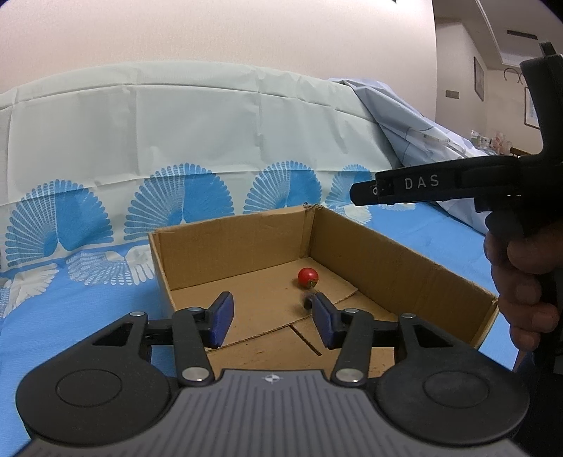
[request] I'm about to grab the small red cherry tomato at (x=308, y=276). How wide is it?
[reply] 35 millimeters
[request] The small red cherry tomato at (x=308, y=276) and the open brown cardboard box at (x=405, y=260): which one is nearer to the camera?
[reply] the open brown cardboard box
